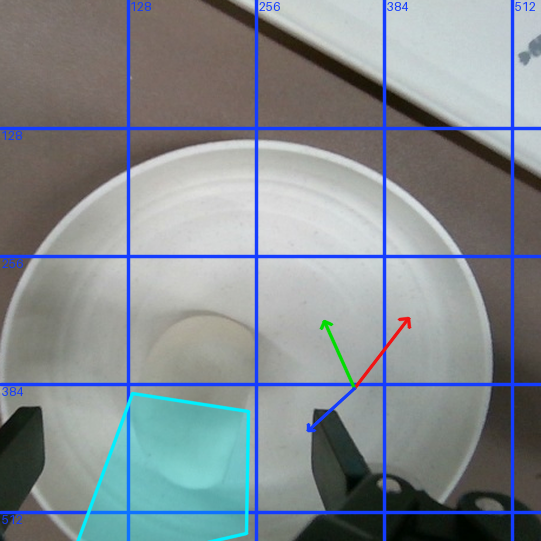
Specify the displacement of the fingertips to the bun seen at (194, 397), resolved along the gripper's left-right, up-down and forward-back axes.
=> Right: 0.5 centimetres; up: 0.5 centimetres; forward: 2.4 centimetres.
